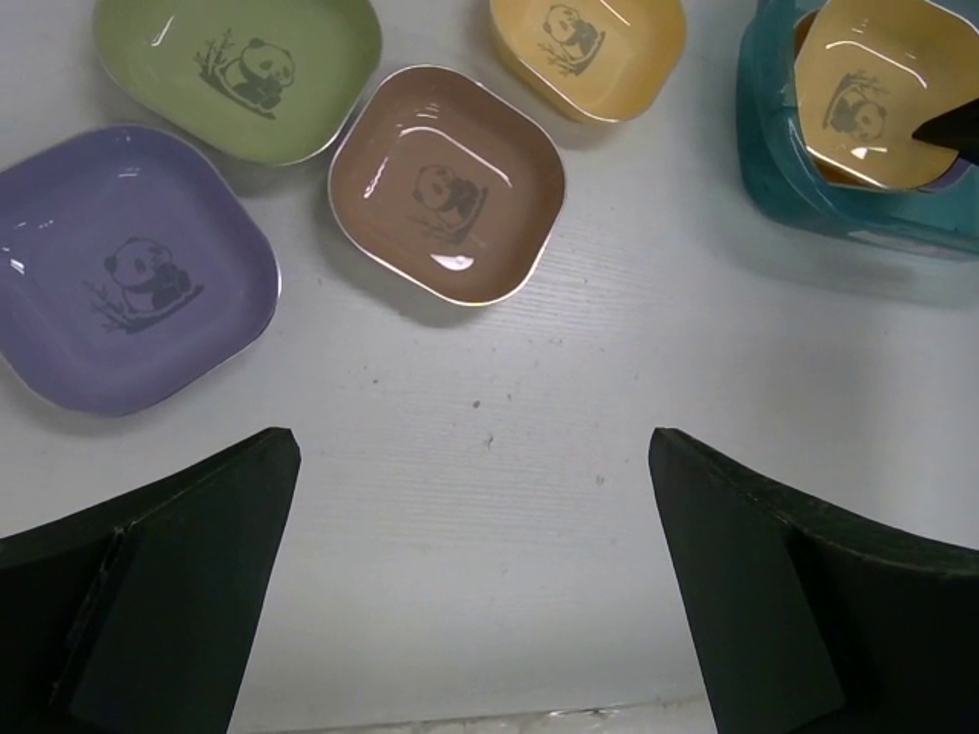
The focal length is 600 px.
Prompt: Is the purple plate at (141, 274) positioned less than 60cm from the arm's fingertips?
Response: yes

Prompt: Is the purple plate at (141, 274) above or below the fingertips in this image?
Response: above

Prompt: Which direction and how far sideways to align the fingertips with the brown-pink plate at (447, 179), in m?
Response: 0.025m left

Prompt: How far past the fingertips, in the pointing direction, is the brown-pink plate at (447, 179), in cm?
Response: 28.8cm

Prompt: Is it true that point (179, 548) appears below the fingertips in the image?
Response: yes

